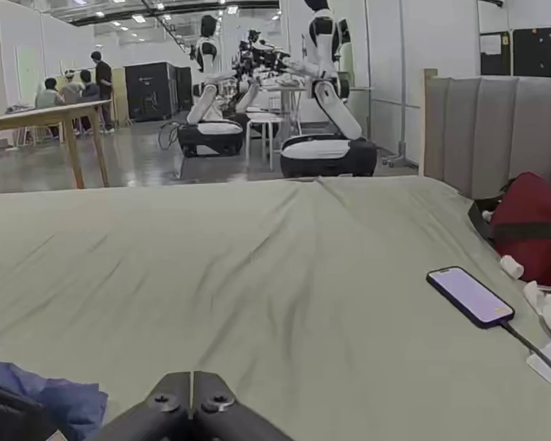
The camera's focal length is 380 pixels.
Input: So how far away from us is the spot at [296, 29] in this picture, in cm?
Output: 556.6
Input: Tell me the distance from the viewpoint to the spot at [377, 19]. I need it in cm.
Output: 355.8
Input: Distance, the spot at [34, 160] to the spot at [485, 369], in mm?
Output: 5909
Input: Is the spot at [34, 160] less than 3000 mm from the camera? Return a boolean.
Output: False
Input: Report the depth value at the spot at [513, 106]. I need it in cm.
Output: 78.0
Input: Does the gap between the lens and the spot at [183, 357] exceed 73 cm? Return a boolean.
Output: False
